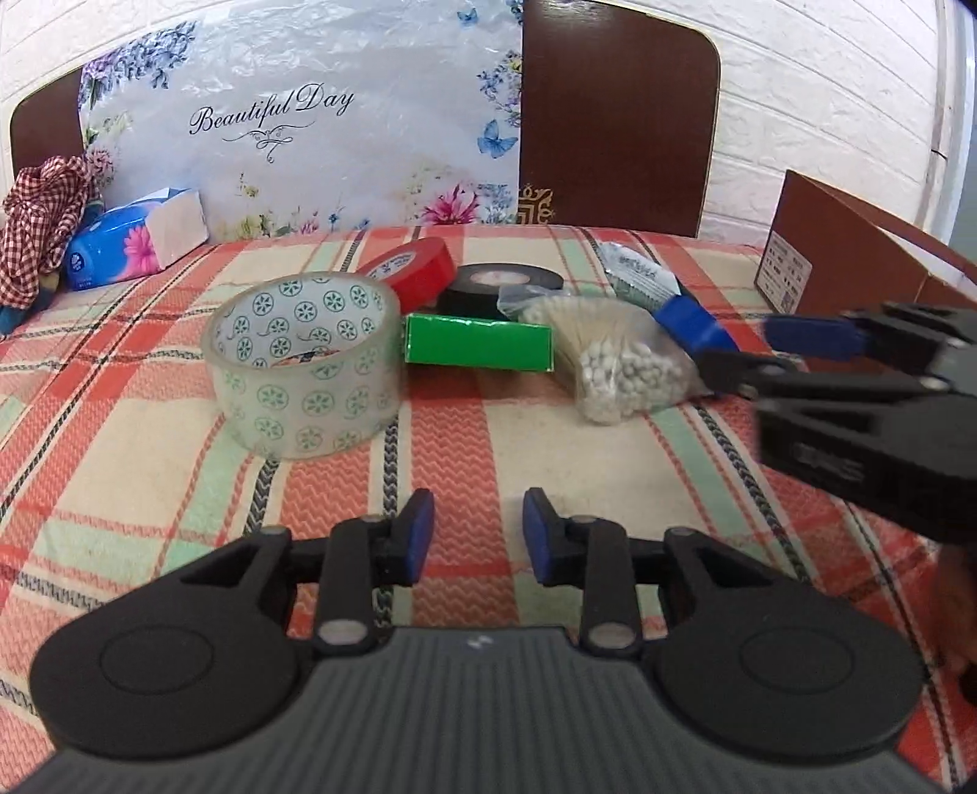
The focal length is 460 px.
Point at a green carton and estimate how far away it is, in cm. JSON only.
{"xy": [432, 337], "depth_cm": 17.5}
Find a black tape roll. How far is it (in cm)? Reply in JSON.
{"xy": [473, 293], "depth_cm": 23.8}
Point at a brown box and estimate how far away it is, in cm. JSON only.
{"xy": [836, 252], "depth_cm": 20.9}
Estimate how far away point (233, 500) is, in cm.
15.2
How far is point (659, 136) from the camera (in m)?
0.378
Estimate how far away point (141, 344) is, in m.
0.235
